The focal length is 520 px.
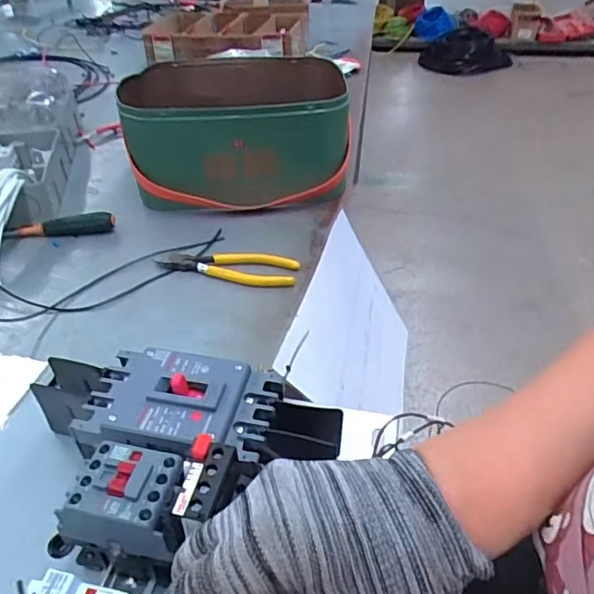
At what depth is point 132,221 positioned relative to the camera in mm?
680

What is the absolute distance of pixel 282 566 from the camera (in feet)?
0.619

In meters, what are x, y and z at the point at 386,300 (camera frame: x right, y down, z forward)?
(0.119, 0.005, 0.694)

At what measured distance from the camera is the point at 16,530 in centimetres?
34.8

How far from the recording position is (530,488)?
0.226 m

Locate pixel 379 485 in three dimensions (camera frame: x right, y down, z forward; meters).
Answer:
(0.034, 0.078, 0.217)

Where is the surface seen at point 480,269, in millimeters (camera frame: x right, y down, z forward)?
(599, -90, 1712)

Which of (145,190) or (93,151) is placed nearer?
(145,190)

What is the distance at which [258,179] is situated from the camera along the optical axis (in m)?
0.681

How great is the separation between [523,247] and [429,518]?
179.5 cm

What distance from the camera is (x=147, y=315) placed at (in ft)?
1.778

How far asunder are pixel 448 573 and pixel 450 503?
0.085 feet

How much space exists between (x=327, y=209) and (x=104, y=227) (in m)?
0.292

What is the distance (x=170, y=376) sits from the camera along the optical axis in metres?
0.369

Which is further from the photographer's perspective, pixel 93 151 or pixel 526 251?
pixel 526 251

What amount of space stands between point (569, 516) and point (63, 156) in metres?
0.767

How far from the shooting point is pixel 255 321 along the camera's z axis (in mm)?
538

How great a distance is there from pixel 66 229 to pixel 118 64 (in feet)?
2.334

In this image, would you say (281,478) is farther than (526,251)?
No

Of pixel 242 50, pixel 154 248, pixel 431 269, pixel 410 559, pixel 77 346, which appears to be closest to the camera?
pixel 410 559

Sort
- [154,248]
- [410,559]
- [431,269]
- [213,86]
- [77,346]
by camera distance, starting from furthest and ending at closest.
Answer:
[431,269] > [213,86] > [154,248] > [77,346] > [410,559]

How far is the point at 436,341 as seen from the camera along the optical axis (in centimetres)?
138.5

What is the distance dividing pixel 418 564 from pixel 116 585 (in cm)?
22.0
